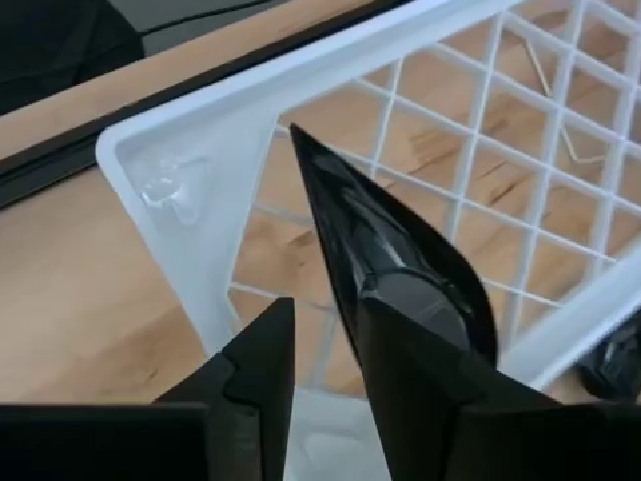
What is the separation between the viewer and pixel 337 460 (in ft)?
0.490

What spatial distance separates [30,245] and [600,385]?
1.410 ft

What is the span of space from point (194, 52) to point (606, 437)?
28.5cm

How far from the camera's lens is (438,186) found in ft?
1.097

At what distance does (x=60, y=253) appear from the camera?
0.785ft

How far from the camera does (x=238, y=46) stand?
277 millimetres

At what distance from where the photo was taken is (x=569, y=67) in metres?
0.195

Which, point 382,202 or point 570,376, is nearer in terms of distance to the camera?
point 382,202

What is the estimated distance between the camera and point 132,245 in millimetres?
256

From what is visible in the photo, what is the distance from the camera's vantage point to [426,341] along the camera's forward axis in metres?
0.081

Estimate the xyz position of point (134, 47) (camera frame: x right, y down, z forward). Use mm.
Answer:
(-244, -253, 550)

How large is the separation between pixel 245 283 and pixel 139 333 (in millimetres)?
71

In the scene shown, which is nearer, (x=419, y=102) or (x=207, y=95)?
(x=207, y=95)

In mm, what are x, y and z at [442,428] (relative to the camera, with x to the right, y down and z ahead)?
(17, 27, 63)

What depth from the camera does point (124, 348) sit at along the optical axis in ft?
0.822

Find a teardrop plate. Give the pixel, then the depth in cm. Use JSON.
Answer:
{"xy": [394, 262], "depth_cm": 12.3}

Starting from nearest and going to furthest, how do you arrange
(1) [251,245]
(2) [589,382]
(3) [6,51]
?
(1) [251,245] → (2) [589,382] → (3) [6,51]

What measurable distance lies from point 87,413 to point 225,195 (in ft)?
0.348
